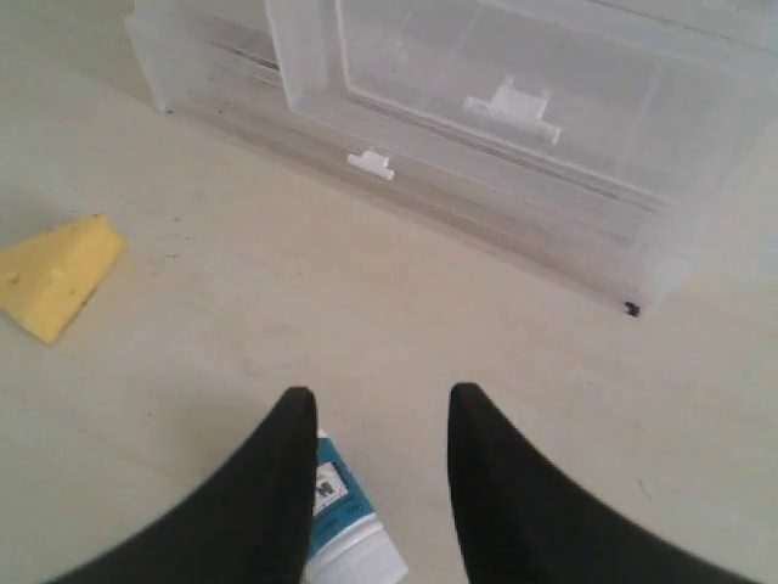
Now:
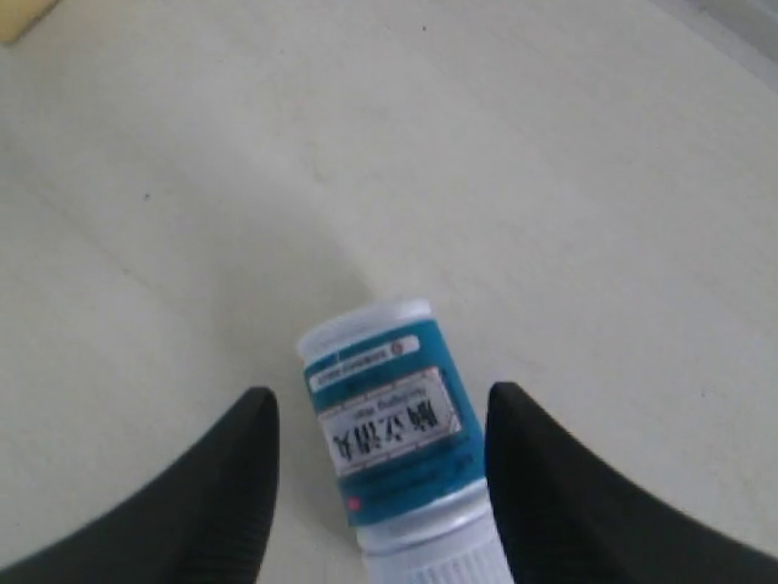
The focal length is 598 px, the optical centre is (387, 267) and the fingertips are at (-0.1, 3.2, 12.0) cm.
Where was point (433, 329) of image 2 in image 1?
[325, 442]
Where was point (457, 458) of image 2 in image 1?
[349, 507]
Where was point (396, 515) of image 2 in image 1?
[320, 547]
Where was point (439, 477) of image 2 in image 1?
[339, 520]
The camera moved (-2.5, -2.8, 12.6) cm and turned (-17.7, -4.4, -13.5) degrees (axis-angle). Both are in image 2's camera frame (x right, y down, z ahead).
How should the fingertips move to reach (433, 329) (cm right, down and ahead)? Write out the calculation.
Match in image 1: (325, 442)
Lens distortion: small
Corrected for the turn = (325, 442) rotated by (17.7, 4.4, 13.5) degrees = (356, 241)
Shift in y = 241 − 329 = -88 px
Pixels from centre = 241 − 267 = -26 px
Depth = (focal length × move down − pixels from centre × move ahead) / shift = (598 × (-2.8) − (-26) × 12.6) / (-88) = (-1674.4 − (-327.6)) / (-88) = -1346.8 / (-88) = 15.3 cm
Right of the camera = (x − centre x) × depth / focal length = (433 − 387) × 15.3 / 598 = 1.2 cm
Down from the camera = (y − centre y) × depth / focal length = (329 − 267) × 15.3 / 598 = 1.6 cm
Offset = (right, down, depth) − fingertips = (1.2, 1.6, 15.3) − (-0.1, 3.2, 12.0) = (1.3, -1.6, 3.3) cm
If I closed now, would that point be between the fingertips? no
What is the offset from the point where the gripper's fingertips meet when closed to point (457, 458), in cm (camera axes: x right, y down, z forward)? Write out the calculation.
Match in image 1: (349, 507)
Lens distortion: small
Corrected for the turn = (349, 507) rotated by (17.7, 4.4, 13.5) degrees = (366, 303)
Shift in y = 303 − 458 = -155 px
Pixels from centre = 303 − 267 = 36 px
Depth = (focal length × move down − pixels from centre × move ahead) / shift = (598 × (-2.8) − 36 × 12.6) / (-155) = (-1674.4 − 453.6) / (-155) = -2128 / (-155) = 13.7 cm
Right of the camera = (x − centre x) × depth / focal length = (457 − 387) × 13.7 / 598 = 1.6 cm
Down from the camera = (y − centre y) × depth / focal length = (458 − 267) × 13.7 / 598 = 4.4 cm
Offset = (right, down, depth) − fingertips = (1.6, 4.4, 13.7) − (-0.1, 3.2, 12.0) = (1.7, 1.2, 1.7) cm
If I closed now, would that point be between the fingertips? maybe
